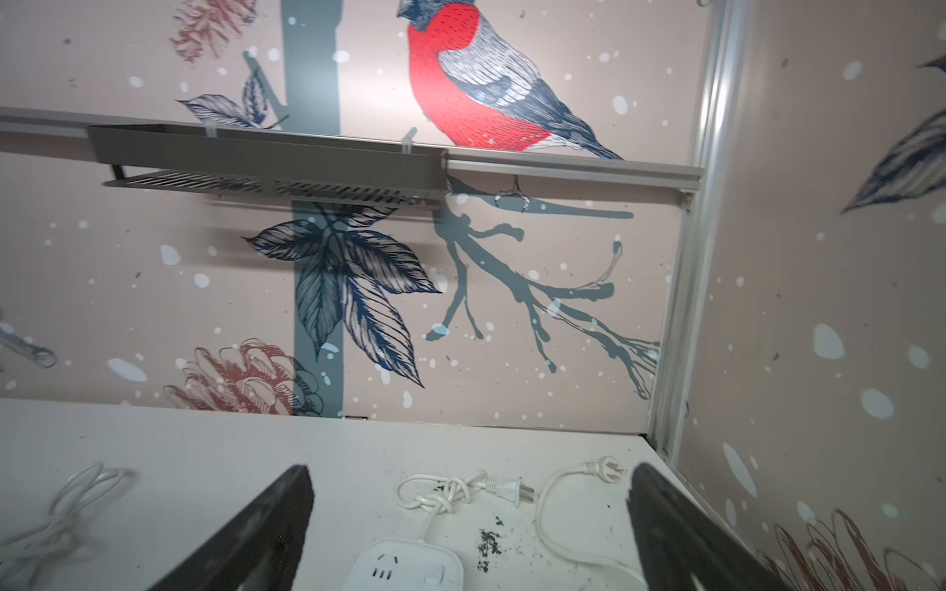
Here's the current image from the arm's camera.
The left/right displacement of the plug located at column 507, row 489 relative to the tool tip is 48 millimeters to the right.
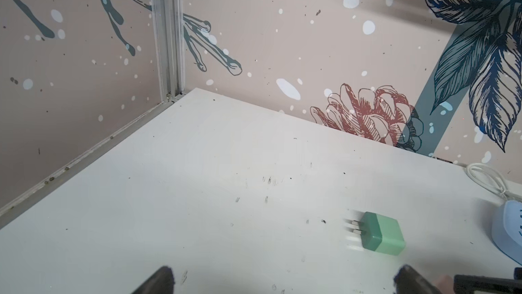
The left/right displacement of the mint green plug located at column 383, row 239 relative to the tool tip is 125 millimeters to the right.
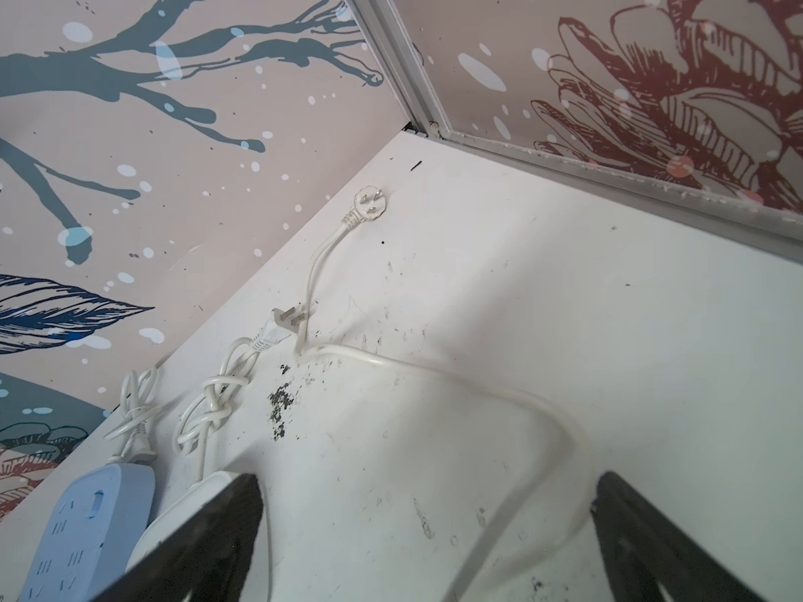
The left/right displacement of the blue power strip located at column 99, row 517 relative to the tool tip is 251 millimeters to the left.
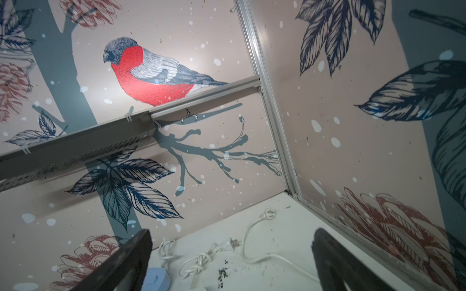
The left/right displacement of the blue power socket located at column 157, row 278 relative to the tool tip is 170 millimeters to the left.
